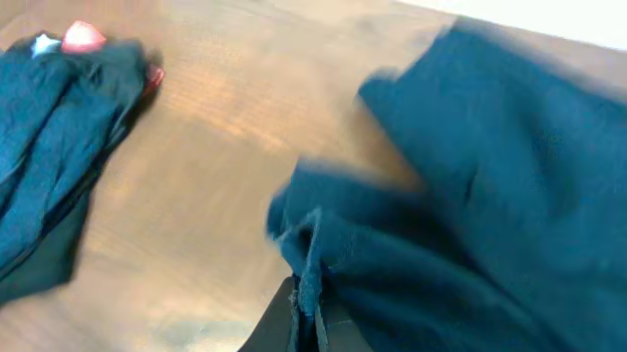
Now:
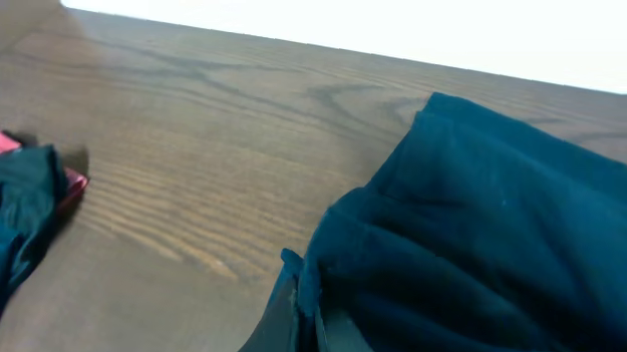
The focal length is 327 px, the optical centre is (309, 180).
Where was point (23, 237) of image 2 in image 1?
[123, 106]
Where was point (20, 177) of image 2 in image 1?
[118, 60]
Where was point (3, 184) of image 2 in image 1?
[103, 64]
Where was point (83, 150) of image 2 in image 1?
[158, 50]
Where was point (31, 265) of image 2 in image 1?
[127, 129]
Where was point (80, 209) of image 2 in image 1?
[160, 94]
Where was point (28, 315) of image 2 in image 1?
[127, 164]
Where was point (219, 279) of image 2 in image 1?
[276, 149]
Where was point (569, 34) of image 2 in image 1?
out of view
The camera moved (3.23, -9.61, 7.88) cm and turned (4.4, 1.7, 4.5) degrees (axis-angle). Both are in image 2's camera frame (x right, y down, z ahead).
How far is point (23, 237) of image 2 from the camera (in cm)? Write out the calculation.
Same point in image 1: (123, 106)
Lens distortion: small
With the camera's turn undone = (123, 106) rotated by (-4.4, -1.7, -4.5) degrees = (108, 146)
Shift in y = 146 − 237 = -91 px
Pixels from centre = 146 − 180 = -34 px
Depth = (focal length × move down − pixels from centre × move ahead) / shift = (327 × (-9.61) − (-34) × 7.88) / (-91) = (-3142.47 − (-267.92)) / (-91) = -2874.55 / (-91) = 31.6 cm
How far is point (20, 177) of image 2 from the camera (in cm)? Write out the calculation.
Same point in image 1: (118, 60)
Lens distortion: small
With the camera's turn undone = (118, 60) rotated by (-4.4, -1.7, -4.5) degrees = (102, 101)
Shift in x = 102 − 20 = 82 px
Pixels from centre = 102 − 309 = -207 px
Depth = (focal length × move right − pixels from centre × move ahead) / shift = (327 × 3.23 − (-207) × 7.88) / 82 = (1056.21 − (-1631.16)) / 82 = 2687.37 / 82 = 32.8 cm
